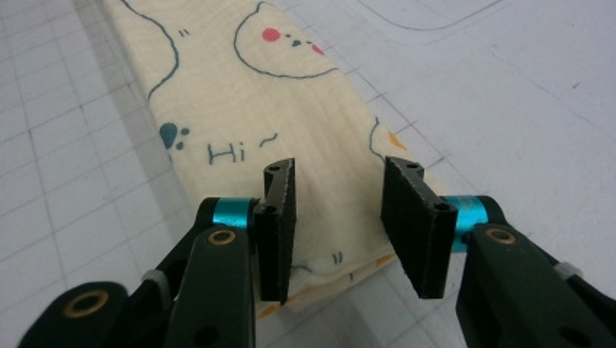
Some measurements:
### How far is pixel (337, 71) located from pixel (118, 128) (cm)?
10.1 cm

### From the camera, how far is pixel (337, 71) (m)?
0.120 m

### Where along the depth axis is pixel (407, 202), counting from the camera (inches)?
3.0 in

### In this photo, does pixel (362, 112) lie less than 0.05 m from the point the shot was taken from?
no

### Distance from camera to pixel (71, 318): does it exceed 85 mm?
no

